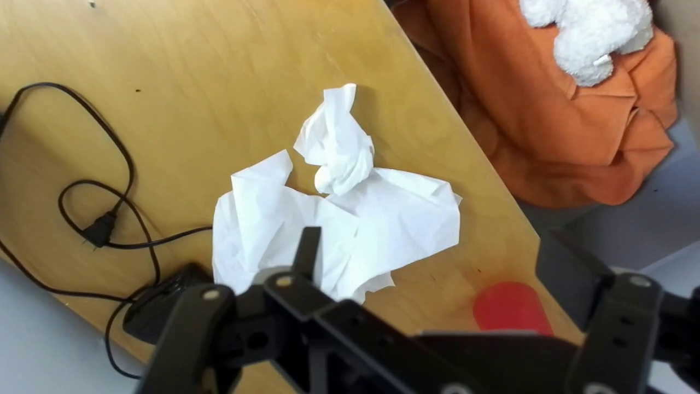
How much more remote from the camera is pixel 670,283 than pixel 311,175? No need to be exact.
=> About 24 centimetres.
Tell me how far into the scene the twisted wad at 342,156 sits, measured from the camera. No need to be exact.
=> About 36 centimetres.
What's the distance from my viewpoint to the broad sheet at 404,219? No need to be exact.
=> About 38 centimetres.
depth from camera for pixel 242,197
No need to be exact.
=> About 38 centimetres.
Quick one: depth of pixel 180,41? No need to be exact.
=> About 35 centimetres.
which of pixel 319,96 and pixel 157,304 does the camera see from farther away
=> Pixel 157,304.
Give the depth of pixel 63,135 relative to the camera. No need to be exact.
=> About 38 centimetres.
